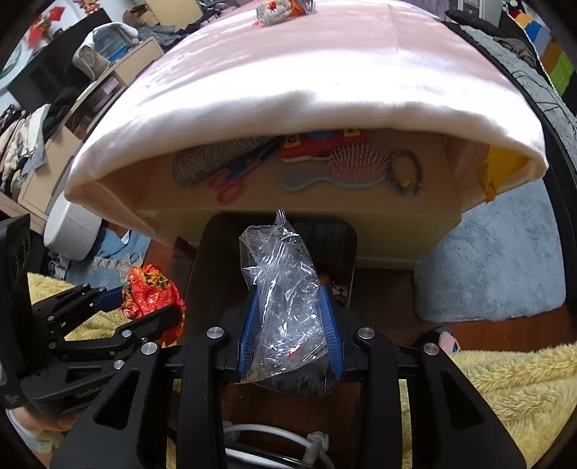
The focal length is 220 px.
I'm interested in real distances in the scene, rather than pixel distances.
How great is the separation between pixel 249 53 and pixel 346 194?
183 millimetres

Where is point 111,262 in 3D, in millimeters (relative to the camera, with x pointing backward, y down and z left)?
(-651, 95, 677)

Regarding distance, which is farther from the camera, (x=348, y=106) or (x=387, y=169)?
(x=387, y=169)

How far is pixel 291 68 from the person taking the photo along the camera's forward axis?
0.361 feet

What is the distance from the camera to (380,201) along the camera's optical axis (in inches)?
9.17

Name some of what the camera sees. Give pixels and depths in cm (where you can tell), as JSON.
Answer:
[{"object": "blue rug", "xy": [494, 260]}, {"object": "pink table", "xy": [324, 65], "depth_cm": 10.4}, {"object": "orange wrapper", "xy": [151, 292], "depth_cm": 14.5}, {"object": "clear plastic bag", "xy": [284, 288]}, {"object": "grey cloth", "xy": [213, 158], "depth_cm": 26.9}, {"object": "hairbrush", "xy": [349, 169], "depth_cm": 24.5}]

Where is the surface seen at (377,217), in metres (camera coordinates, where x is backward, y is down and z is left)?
(-0.239, -0.023, -0.103)

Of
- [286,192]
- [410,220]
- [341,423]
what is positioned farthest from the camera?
[341,423]

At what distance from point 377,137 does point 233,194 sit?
0.20 m

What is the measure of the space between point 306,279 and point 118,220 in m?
0.41

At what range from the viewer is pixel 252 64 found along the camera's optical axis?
127 mm

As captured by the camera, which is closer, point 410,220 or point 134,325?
point 134,325

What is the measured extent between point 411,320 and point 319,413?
0.27m

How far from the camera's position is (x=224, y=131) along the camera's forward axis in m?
0.13

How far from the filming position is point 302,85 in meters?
0.10

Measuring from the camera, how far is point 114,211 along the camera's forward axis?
0.32 meters

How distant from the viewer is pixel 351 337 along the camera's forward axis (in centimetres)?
7.5

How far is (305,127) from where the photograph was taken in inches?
4.48
